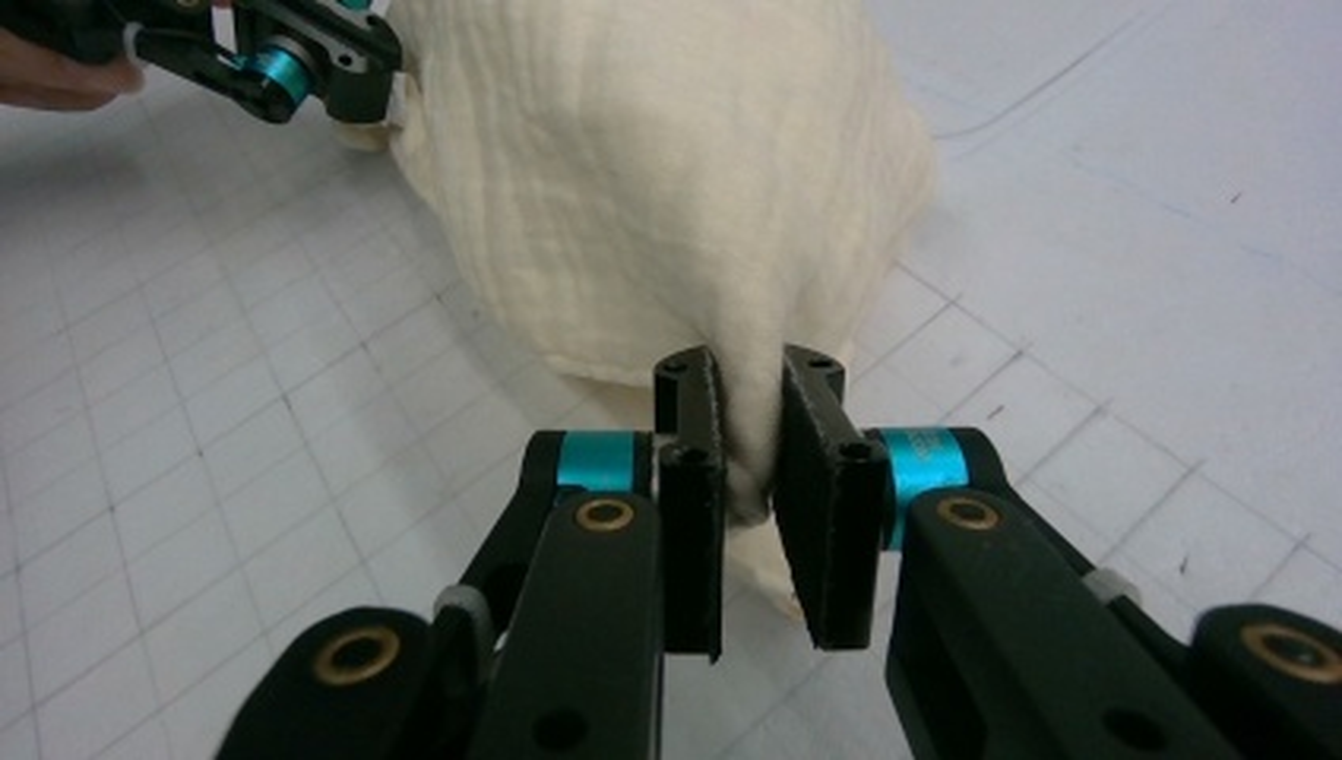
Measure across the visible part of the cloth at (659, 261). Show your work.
Real span ≈ 9.8 cm
Endpoints: (460, 261), (890, 261)
Span in pixels = 890 − 460 = 430 px
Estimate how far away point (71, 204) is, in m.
0.249
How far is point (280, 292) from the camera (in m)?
0.203
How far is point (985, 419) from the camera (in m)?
0.145
